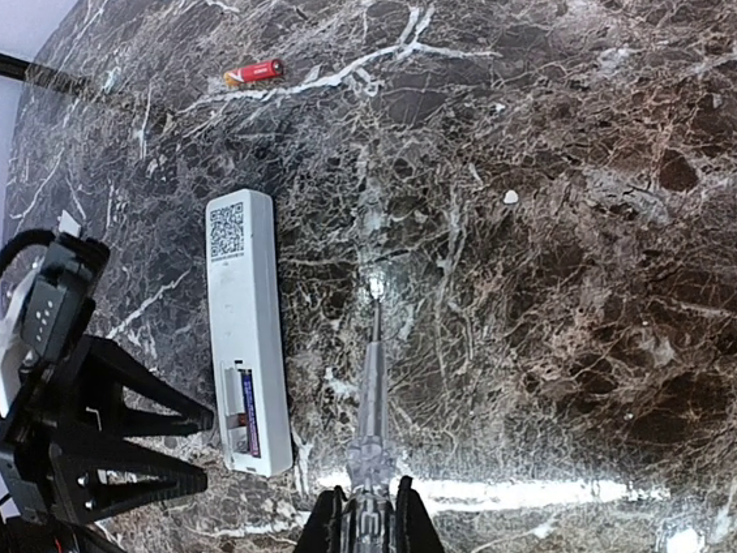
### How far is the point at x=268, y=301 from me, looking through this camera? Answer in a sentence.
The depth is 22.3 cm.

### Camera-to-remote at x=243, y=308 range? Tell me briefly.
Around 21.7 cm.

### depth of the point at x=668, y=42
Tell me briefly.
Roughly 13.9 cm from the viewpoint.

### Report the depth value at the point at x=296, y=470. Tell me briefly.
About 22.1 cm from the camera.

